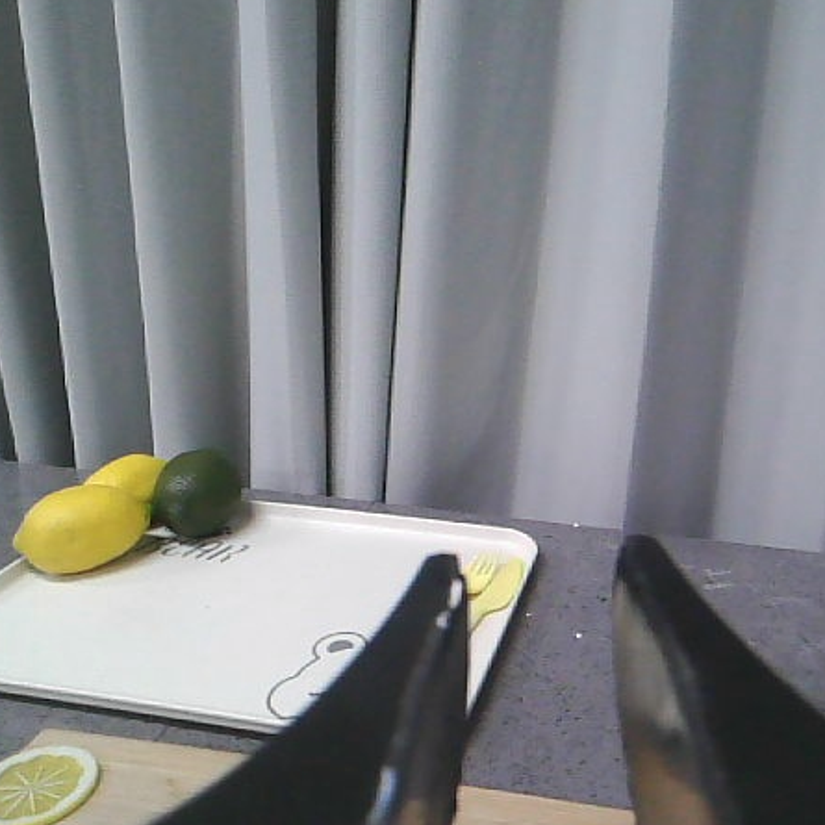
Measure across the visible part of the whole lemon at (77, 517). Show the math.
Actual size ≈ 6.2 cm
Edge pixels: (67, 487), (93, 567)
Apparent size = √((93 − 67)² + (567 − 487)²) = 84 px
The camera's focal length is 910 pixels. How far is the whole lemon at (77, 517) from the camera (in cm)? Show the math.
Depth = focal length × actual size / apparent size = 910 × 6.2 / 84 = 67.2 cm
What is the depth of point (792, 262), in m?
0.73
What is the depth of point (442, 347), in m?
0.79
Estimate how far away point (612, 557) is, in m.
0.74
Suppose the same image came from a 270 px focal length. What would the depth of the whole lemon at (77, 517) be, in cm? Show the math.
Depth = focal length × actual size / apparent size = 270 × 6.2 / 84 = 19.9 cm
